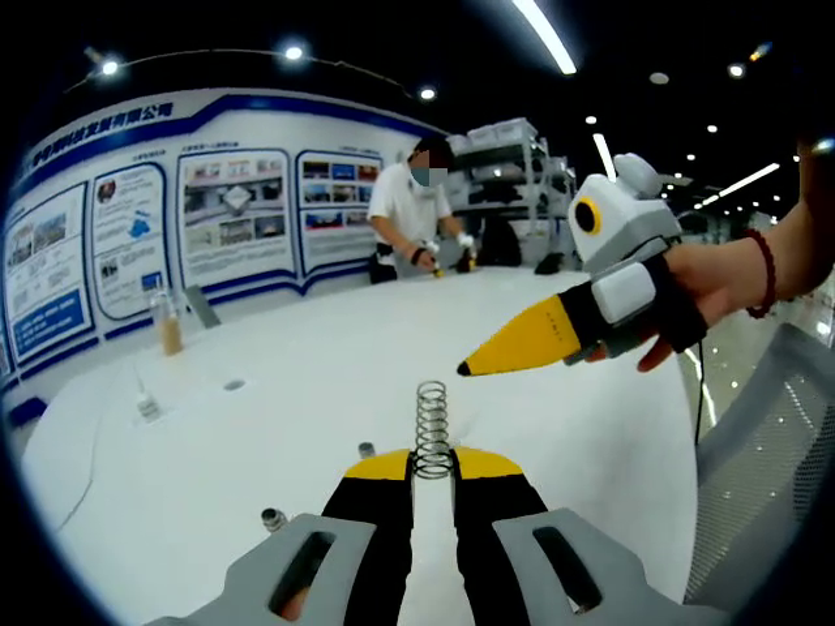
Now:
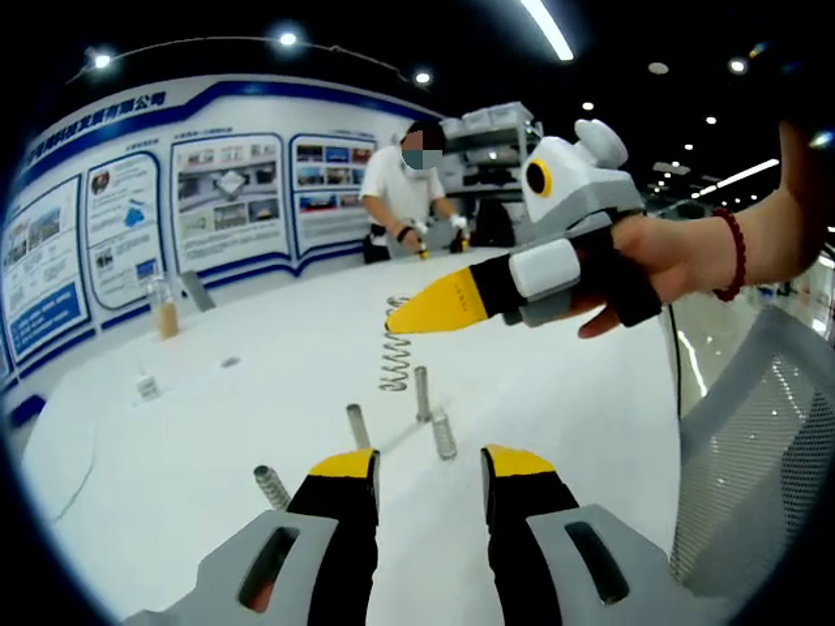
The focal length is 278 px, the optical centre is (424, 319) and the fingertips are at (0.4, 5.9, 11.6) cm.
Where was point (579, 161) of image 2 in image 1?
[624, 196]
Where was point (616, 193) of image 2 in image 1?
[658, 223]
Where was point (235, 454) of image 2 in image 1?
[239, 484]
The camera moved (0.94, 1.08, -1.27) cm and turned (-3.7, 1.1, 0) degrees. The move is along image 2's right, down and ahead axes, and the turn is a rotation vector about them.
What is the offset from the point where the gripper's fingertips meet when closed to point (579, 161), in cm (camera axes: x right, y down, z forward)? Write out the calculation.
In image 1: (624, 196)
Lens distortion: too large to triangulate
Depth ≈ 12.7 cm
Right of the camera ≈ 9.3 cm
Down from the camera ≈ -9.5 cm
From the fingertips = (right, down, depth) - fingertips = (9.3, -9.5, 12.7) - (0.4, 5.9, 11.6) = (8.9, -15.4, 1.1) cm
Is that point where the fingertips would close? no
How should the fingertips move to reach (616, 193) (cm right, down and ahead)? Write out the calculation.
In image 1: (658, 223)
Lens distortion: too large to triangulate
Depth ≈ 12.4 cm
Right of the camera ≈ 11.5 cm
Down from the camera ≈ -7.6 cm
From the fingertips = (right, down, depth) - fingertips = (11.5, -7.6, 12.4) - (0.4, 5.9, 11.6) = (11.1, -13.5, 0.8) cm
Is that point where the fingertips would close? no
